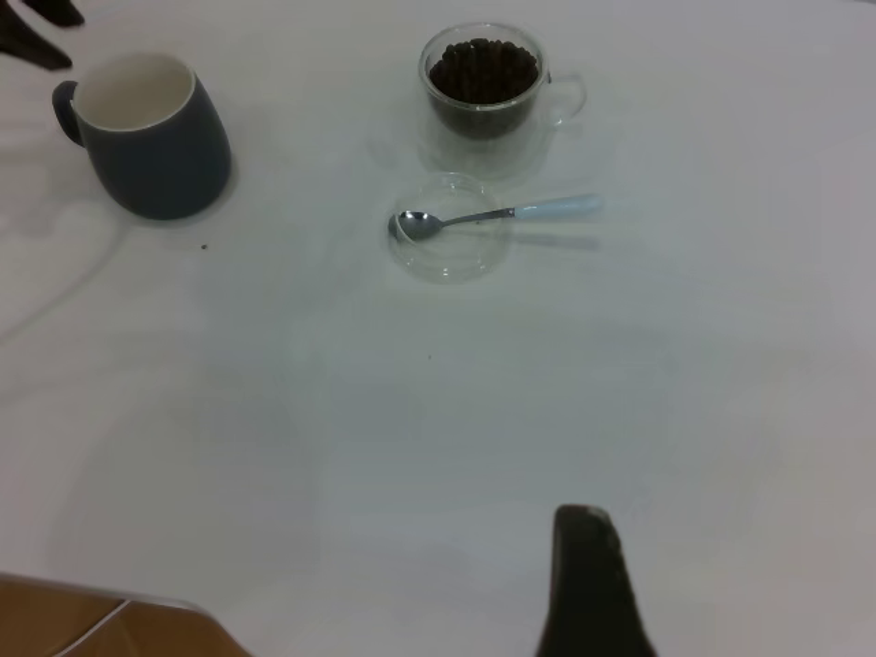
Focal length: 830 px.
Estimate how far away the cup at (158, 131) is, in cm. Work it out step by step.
Real span ≈ 8.9 cm
Edge pixels: (93, 165), (212, 105)
Span in the image = √((212 − 93)² + (165 − 105)²) = 133 px
Depth = focal length × real span ÷ span in the image = 830 × 8.9 ÷ 133 = 55.5 cm
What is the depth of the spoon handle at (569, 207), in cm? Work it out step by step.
Real span ≈ 6.3 cm
Edge pixels: (516, 216), (603, 202)
Span in the image = √((603 − 516)² + (216 − 202)²) = 88 px
Depth = focal length × real span ÷ span in the image = 830 × 6.3 ÷ 88 = 59.4 cm
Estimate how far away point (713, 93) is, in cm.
65.5
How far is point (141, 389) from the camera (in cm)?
53.8
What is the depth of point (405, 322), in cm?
55.6
